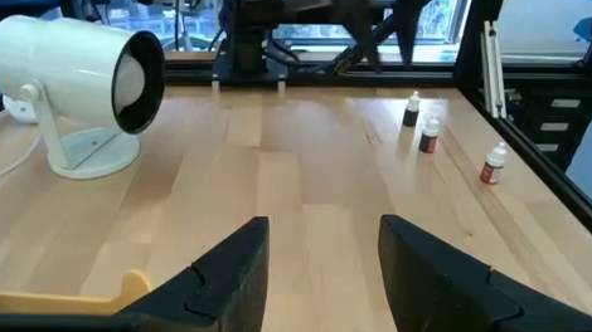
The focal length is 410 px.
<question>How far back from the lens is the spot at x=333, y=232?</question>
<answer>Approximately 15.9 inches.</answer>
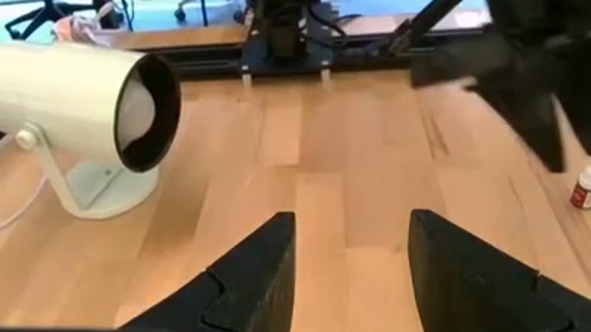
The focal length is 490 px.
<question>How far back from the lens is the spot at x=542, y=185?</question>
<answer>Approximately 18.8 inches.</answer>
